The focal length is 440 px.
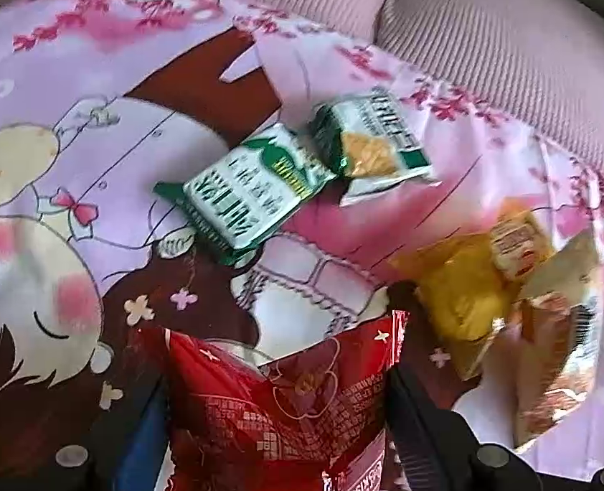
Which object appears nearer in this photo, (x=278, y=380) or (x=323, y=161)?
(x=278, y=380)

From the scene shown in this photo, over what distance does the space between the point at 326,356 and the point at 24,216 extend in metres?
0.167

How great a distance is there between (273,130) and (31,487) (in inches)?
7.44

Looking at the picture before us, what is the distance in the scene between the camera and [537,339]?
0.175 metres

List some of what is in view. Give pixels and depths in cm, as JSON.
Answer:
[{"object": "barcode", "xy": [583, 325], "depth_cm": 16.1}, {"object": "crinkled red foil snack packet", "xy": [279, 433], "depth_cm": 9.1}, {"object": "yellow packet", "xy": [465, 296], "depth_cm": 19.1}]

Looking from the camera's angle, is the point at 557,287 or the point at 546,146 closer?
the point at 557,287

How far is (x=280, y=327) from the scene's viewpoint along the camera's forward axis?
19.9cm

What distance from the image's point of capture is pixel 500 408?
200 millimetres

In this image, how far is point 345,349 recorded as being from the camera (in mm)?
108

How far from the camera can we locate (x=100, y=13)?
0.284 metres

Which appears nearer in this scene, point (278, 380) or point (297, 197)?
point (278, 380)

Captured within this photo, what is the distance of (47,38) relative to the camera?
0.841ft

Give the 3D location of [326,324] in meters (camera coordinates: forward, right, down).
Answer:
(0.205, 0.011, 0.037)

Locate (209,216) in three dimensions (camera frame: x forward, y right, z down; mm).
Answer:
(193, -41, -13)

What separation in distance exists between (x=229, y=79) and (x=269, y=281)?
0.140 meters

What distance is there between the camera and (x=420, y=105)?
307 mm

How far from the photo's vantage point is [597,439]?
0.201m

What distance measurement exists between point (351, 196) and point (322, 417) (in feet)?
0.482
